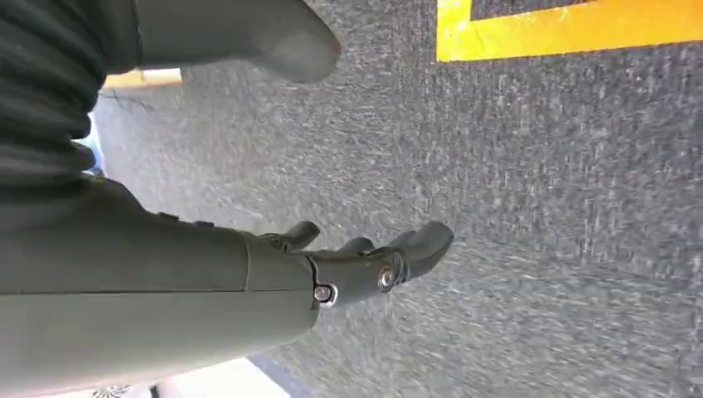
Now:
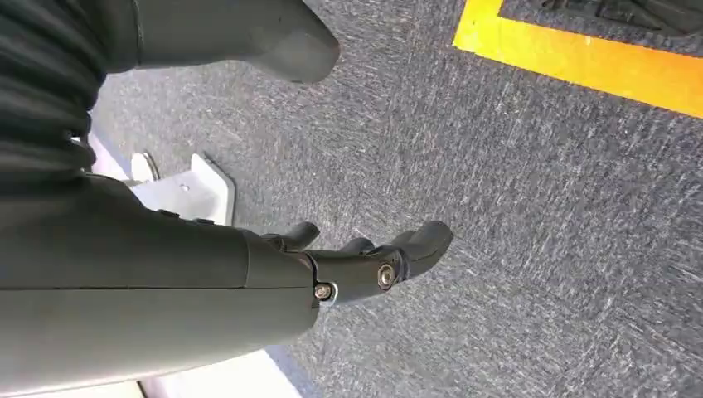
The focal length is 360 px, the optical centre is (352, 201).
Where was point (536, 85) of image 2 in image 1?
[530, 68]
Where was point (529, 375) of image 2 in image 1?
[638, 377]
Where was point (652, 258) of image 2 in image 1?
out of view
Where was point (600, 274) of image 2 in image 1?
[673, 234]
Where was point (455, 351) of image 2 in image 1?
[542, 371]
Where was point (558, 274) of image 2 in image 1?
[625, 249]
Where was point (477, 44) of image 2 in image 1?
[460, 51]
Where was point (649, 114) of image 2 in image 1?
[656, 54]
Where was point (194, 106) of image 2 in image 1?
[213, 198]
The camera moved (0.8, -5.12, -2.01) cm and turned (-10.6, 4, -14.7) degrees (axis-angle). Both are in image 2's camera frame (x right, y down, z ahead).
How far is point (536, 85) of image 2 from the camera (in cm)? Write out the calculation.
In image 1: (530, 68)
Lens distortion: small
Without the rotation = (530, 68) rotated by (10.6, -4, 14.7) degrees = (549, 44)
Parallax in y = 44 - 85 = -41 px
Pixels from centre = 44 - 201 = -157 px
Depth = (focal length * move down - pixels from centre * move ahead) / parallax = (360 * (-5.12) - (-157) * (-2.01)) / (-41) = (-1843.2 - 315.57) / (-41) = -2158.77 / (-41) = 52.7 cm
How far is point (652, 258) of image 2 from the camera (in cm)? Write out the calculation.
In image 1: out of view, so can't triangulate
Estimated depth ~ 47.0 cm
